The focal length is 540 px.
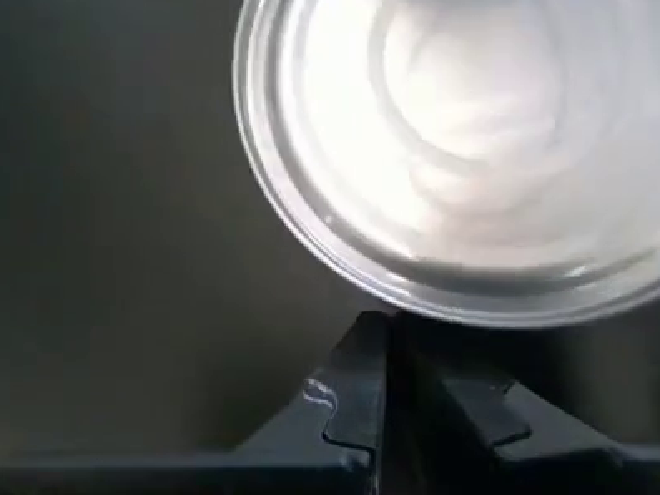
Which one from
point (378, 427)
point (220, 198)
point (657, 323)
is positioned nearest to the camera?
point (378, 427)

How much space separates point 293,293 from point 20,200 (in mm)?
79

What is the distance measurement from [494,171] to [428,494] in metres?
0.053

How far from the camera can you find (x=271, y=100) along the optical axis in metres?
0.090

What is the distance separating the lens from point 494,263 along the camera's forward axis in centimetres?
8.1

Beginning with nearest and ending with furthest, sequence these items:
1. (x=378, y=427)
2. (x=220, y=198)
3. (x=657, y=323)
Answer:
(x=378, y=427)
(x=657, y=323)
(x=220, y=198)

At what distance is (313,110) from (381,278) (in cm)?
3.0

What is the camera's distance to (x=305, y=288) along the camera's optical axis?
12.3cm

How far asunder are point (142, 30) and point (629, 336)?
0.137 metres

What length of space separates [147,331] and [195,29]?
0.077 m

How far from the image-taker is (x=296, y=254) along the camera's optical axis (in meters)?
0.125

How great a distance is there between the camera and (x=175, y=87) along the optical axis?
0.138 metres

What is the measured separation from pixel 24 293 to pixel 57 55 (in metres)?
0.064

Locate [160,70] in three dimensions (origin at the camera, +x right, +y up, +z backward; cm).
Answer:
(-4.3, 4.5, -14.0)

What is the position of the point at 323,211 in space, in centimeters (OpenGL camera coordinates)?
(-0.1, 0.6, -8.6)

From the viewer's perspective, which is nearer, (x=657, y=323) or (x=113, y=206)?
(x=657, y=323)

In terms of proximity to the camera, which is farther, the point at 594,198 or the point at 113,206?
the point at 113,206

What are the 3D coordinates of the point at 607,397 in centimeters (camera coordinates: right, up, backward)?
(5.6, -3.1, -10.6)

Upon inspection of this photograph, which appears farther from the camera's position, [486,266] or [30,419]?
[30,419]

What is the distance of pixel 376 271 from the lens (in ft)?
0.280

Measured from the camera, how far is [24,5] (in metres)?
0.152

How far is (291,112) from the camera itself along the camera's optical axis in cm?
8.9

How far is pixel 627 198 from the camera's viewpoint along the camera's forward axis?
7.8 cm
